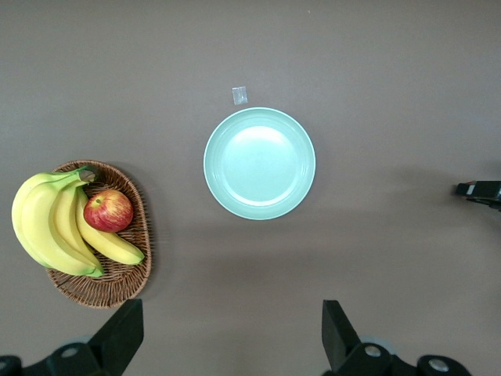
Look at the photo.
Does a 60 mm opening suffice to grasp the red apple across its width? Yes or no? no
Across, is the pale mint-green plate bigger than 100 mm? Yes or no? yes
